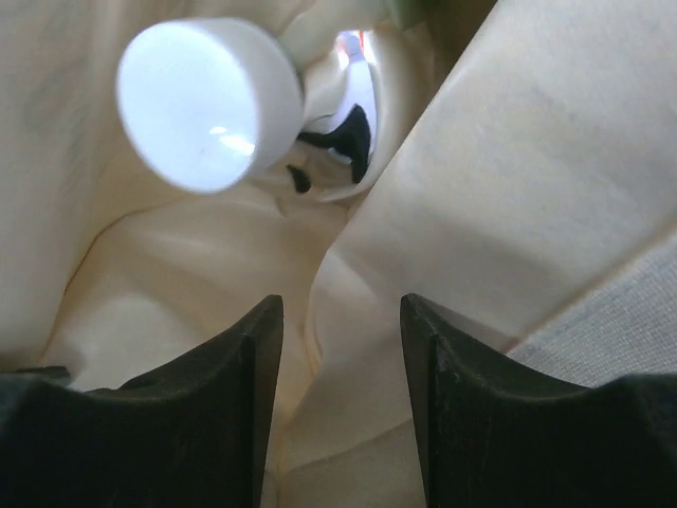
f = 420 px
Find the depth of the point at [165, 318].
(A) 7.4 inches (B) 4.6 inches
(A) 7.4 inches
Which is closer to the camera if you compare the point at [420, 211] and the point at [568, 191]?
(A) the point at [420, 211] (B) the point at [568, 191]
(B) the point at [568, 191]
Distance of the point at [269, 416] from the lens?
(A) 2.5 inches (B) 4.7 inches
(B) 4.7 inches
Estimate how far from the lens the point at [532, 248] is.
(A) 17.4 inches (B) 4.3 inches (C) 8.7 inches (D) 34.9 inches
(B) 4.3 inches
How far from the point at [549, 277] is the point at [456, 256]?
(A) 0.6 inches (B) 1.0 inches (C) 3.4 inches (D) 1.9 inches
(B) 1.0 inches
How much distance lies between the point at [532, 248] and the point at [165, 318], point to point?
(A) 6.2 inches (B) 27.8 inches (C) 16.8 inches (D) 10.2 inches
(A) 6.2 inches
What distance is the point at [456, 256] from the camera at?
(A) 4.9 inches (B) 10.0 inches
(A) 4.9 inches
